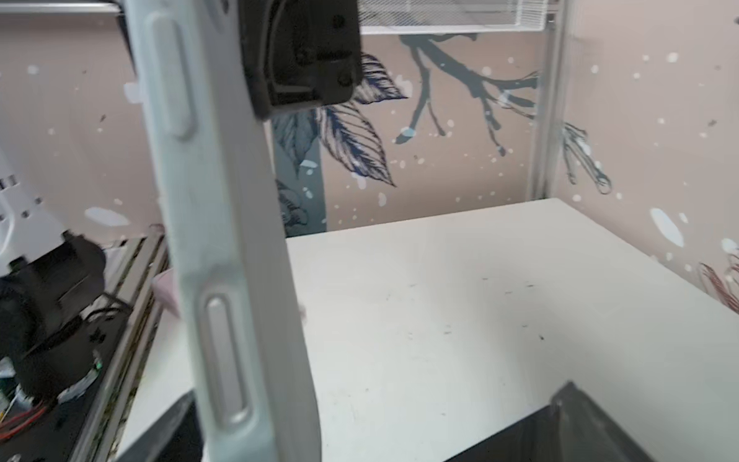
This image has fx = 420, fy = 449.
depth to pixel column 663, row 245: 633 mm
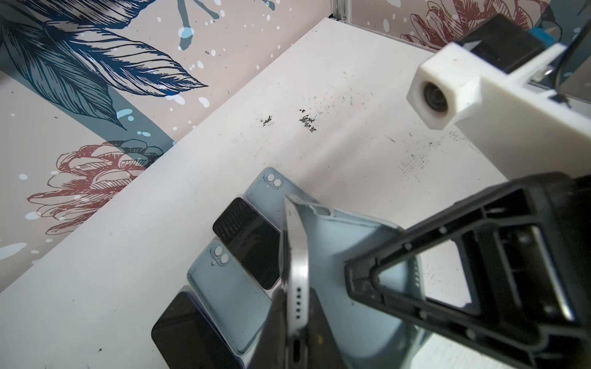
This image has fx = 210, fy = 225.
depth to pixel column 195, row 335: 294 mm
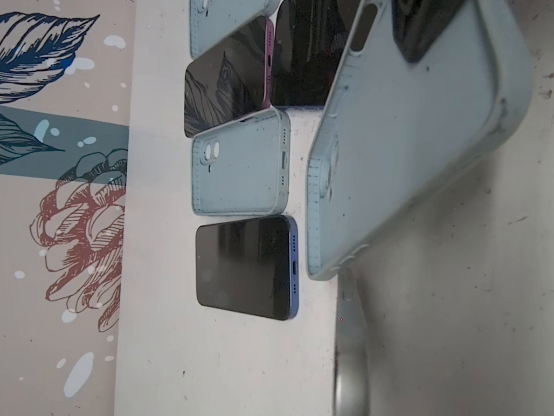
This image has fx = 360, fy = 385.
depth to pixel column 111, row 133: 625 mm
